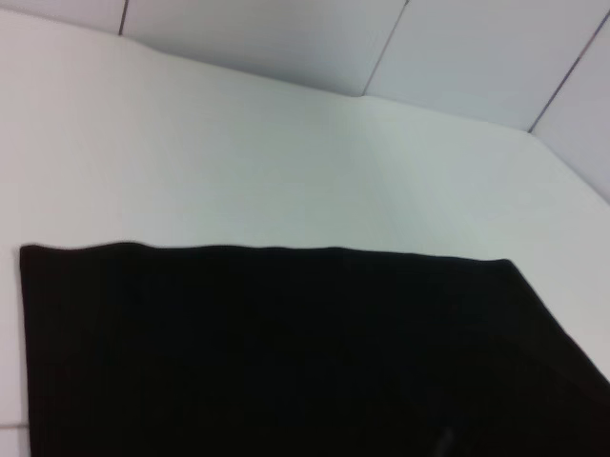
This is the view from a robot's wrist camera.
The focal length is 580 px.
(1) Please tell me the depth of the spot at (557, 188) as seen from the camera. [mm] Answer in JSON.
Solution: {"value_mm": 929}
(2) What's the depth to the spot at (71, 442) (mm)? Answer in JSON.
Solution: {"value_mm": 332}
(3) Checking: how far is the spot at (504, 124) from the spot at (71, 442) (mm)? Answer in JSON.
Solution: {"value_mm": 946}
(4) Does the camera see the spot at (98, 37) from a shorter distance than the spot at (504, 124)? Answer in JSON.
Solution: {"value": true}
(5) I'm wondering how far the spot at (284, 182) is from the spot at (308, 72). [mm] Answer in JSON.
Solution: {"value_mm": 291}
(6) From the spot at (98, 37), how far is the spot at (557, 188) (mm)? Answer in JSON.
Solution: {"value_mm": 711}
